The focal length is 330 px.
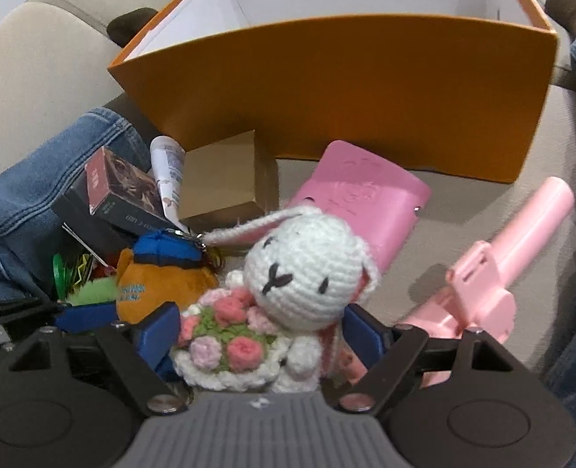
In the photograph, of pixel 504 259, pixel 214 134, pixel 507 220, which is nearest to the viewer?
pixel 504 259

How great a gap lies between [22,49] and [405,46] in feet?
1.579

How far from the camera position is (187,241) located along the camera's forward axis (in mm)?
210

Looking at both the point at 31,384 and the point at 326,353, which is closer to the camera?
the point at 31,384

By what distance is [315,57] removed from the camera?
0.158 m

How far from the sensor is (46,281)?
24.7 centimetres

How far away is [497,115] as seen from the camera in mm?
146

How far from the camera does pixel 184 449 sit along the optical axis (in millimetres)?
43

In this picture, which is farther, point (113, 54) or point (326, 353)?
point (113, 54)

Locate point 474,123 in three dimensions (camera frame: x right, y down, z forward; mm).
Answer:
(109, -63, 159)

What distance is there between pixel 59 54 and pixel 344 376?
0.504 m

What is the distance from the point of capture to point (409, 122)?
0.179 m

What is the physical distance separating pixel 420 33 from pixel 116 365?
0.172m

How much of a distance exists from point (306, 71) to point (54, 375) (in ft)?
0.590

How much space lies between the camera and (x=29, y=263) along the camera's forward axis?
0.737 feet

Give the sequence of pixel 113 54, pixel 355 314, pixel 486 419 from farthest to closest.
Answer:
1. pixel 113 54
2. pixel 355 314
3. pixel 486 419

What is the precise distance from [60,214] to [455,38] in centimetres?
28.2

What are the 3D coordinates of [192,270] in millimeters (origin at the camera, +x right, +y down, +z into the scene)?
(-63, 24, 208)

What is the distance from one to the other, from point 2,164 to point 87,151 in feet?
0.526

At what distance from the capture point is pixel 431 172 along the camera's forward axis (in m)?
0.212

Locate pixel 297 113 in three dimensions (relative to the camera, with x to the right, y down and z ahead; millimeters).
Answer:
(7, -79, 204)

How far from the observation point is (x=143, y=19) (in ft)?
1.198

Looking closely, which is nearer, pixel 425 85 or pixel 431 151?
pixel 425 85
